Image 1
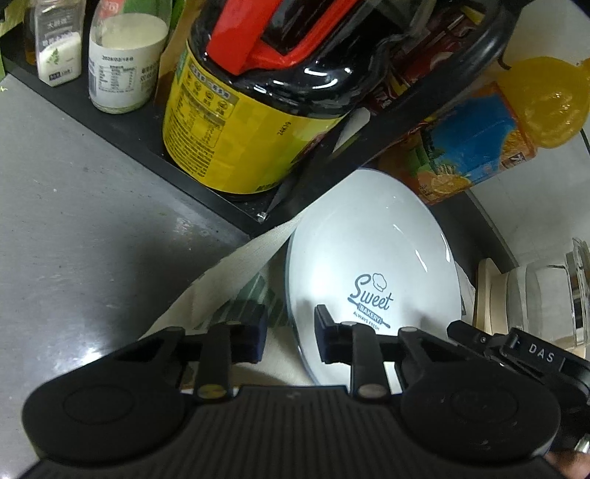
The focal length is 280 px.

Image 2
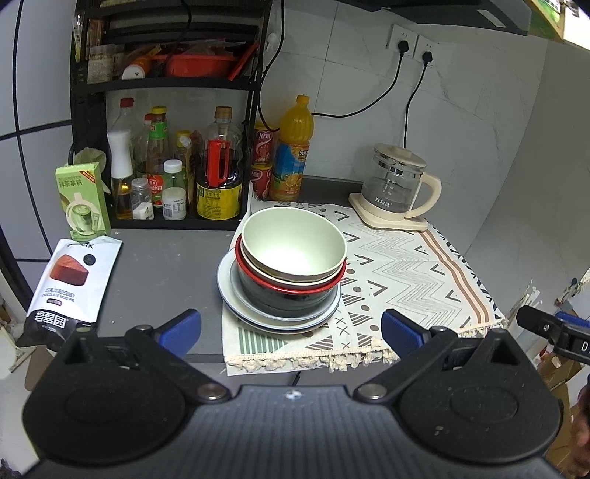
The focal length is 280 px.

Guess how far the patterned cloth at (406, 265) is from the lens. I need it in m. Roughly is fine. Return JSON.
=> {"estimate_m": 0.59}
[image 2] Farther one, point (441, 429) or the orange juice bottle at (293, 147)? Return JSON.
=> {"estimate": "orange juice bottle at (293, 147)"}
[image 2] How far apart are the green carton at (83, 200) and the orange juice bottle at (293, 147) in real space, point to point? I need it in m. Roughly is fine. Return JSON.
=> {"estimate_m": 0.48}
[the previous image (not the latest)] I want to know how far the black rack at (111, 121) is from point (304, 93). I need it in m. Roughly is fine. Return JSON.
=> {"estimate_m": 0.14}
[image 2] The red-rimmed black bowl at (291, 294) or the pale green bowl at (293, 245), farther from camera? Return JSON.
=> {"estimate": "pale green bowl"}
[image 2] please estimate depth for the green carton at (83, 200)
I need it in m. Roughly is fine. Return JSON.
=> {"estimate_m": 0.41}
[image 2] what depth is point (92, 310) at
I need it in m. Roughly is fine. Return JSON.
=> {"estimate_m": 0.33}
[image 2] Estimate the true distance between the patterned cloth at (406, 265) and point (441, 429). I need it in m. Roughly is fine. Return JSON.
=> {"estimate_m": 0.60}
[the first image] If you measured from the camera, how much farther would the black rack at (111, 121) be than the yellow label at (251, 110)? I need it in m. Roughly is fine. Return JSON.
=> {"estimate_m": 0.04}
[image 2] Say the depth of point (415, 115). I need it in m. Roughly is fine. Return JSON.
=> {"estimate_m": 0.70}
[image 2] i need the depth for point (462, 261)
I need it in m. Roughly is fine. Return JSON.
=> {"estimate_m": 0.65}
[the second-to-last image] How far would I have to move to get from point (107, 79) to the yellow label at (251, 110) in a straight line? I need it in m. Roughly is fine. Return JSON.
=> {"estimate_m": 0.11}
